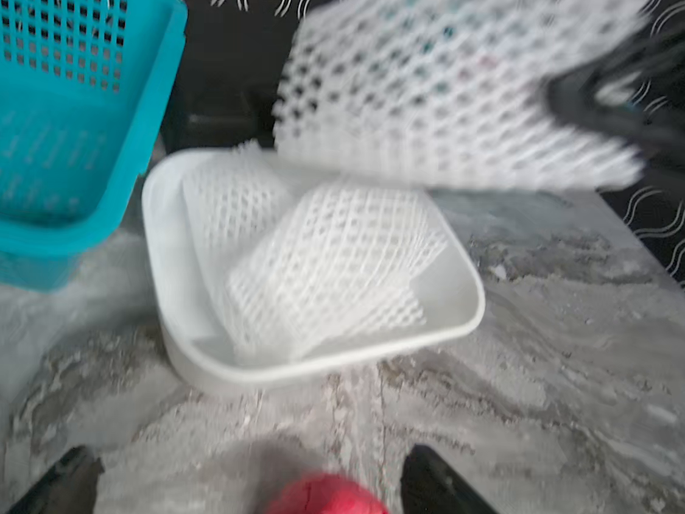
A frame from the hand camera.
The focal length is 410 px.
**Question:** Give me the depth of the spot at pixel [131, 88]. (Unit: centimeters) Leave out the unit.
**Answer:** 33.7

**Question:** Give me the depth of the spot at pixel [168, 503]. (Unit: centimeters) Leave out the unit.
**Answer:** 21.7

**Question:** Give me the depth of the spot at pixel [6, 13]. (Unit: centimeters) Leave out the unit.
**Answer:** 28.0

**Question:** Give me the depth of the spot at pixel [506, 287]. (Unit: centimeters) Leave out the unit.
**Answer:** 46.4

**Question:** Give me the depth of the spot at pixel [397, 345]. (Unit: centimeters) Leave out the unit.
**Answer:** 26.8

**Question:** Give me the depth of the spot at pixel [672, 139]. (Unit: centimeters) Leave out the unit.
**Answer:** 16.9

